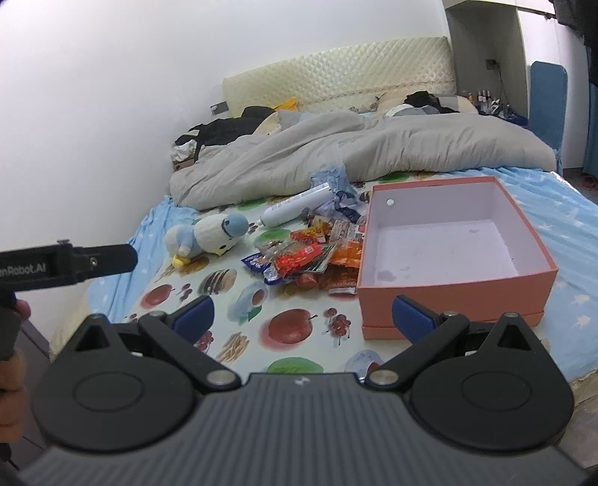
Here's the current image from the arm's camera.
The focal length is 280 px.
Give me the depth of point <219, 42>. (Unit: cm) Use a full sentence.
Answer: In camera coordinates, point <219, 42> has a depth of 185.5 centimeters.
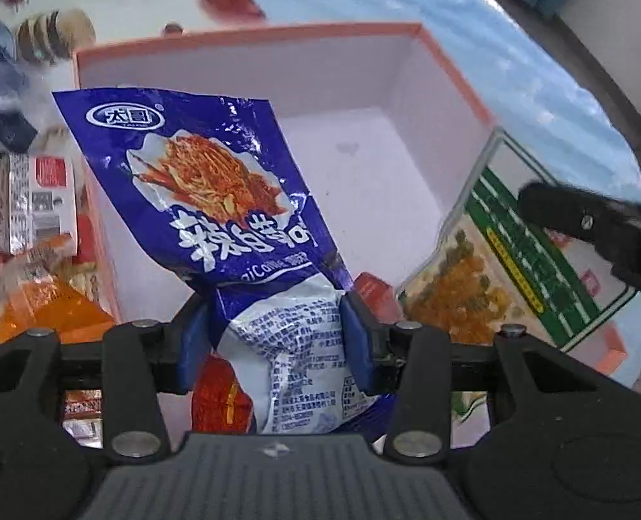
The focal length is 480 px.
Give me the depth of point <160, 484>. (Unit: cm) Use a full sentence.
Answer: In camera coordinates, point <160, 484> has a depth of 5.5 centimeters.
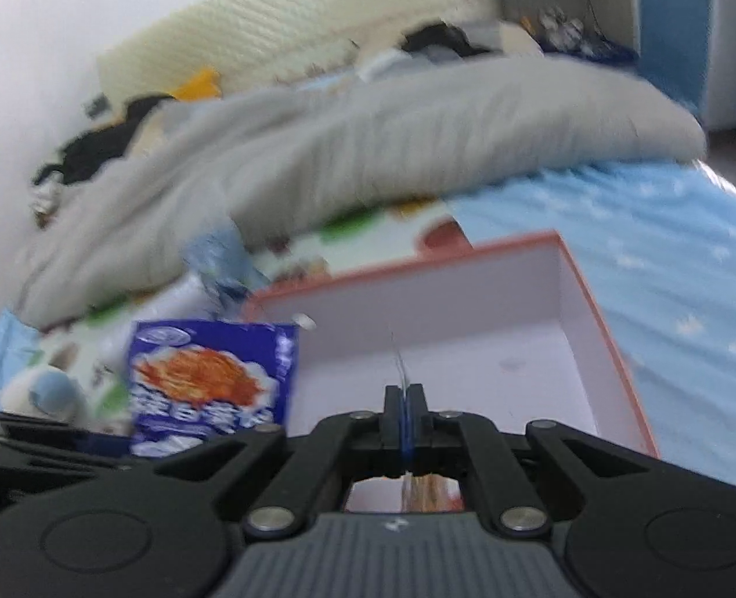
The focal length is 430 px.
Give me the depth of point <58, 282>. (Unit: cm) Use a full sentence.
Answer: In camera coordinates, point <58, 282> has a depth of 71.3 centimeters.
